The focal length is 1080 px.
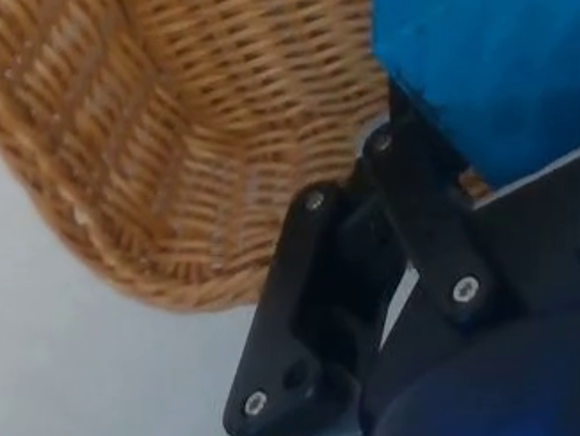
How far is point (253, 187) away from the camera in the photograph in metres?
0.365

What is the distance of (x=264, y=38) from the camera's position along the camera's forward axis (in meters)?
0.345

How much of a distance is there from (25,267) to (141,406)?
3.58 inches

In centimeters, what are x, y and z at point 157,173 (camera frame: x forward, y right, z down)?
(35.8, -4.3, -1.5)

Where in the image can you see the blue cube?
(500,27)

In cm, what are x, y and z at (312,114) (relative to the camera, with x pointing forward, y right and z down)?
(36.3, 0.7, -3.5)

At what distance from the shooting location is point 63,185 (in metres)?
0.327

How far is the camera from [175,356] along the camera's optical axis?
1.562 ft

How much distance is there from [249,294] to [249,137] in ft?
0.186

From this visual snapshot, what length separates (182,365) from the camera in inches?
18.86

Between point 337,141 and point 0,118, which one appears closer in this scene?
point 0,118

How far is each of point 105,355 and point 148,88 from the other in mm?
163

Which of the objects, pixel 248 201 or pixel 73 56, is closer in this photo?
pixel 73 56

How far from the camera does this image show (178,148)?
1.199 ft

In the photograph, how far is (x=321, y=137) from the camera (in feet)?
1.188

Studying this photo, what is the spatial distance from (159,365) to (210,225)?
0.140m

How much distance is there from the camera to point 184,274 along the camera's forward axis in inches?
13.85
